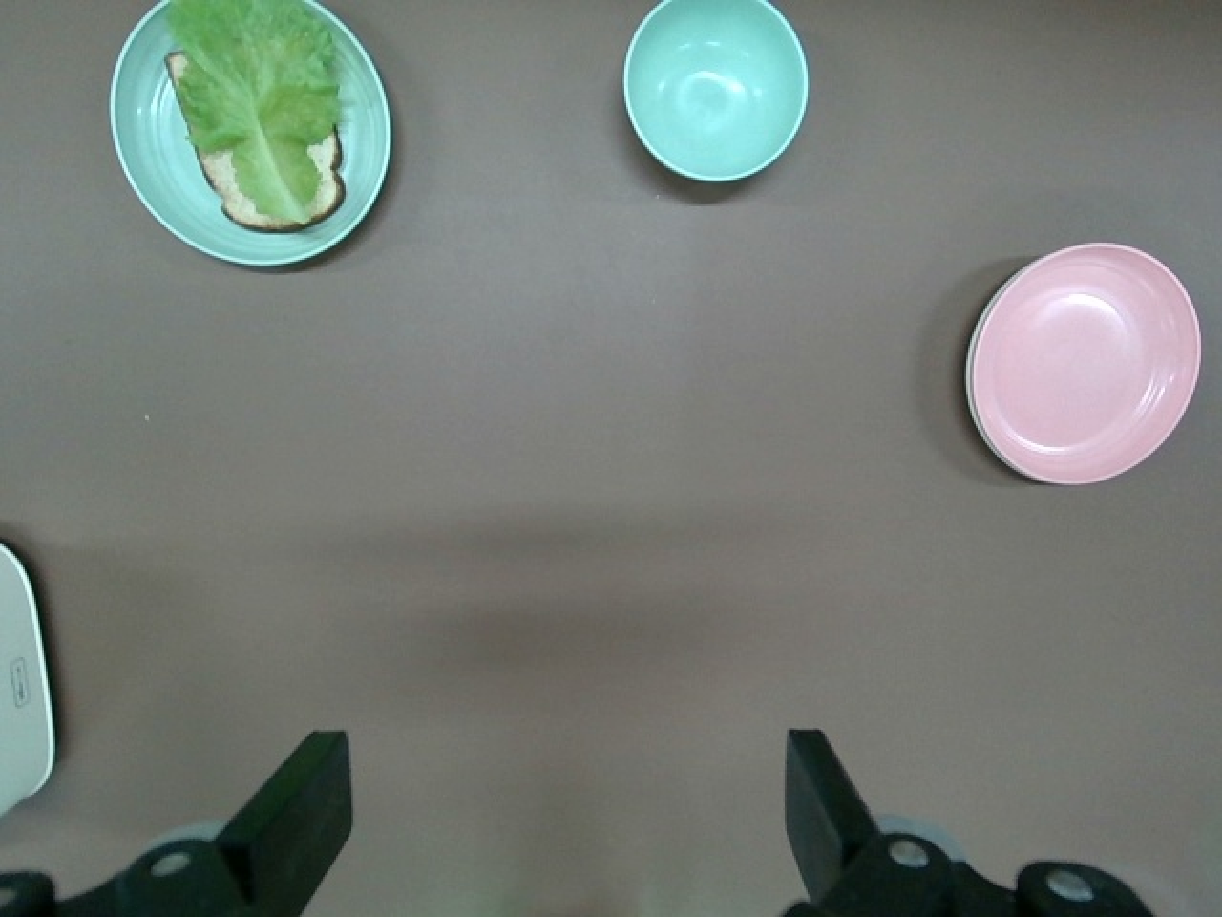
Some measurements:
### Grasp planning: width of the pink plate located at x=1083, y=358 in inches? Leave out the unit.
7.8

